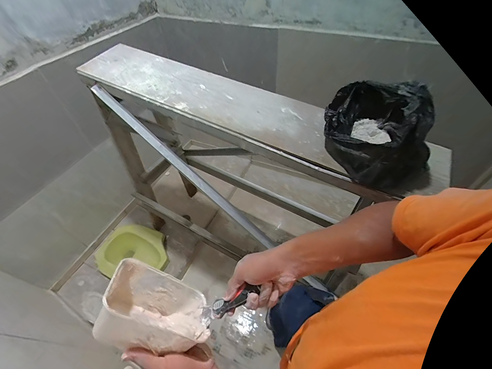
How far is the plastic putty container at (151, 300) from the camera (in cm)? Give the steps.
Edge pixels: (104, 291), (207, 339)
Real size ≈ 18.9 cm
Apparent size = √((207 − 104)² + (339 − 291)²) = 114 px
Focal length ≈ 230 px
Depth = focal length × real size / apparent size = 230 × 18.9 / 114 = 38.1 cm
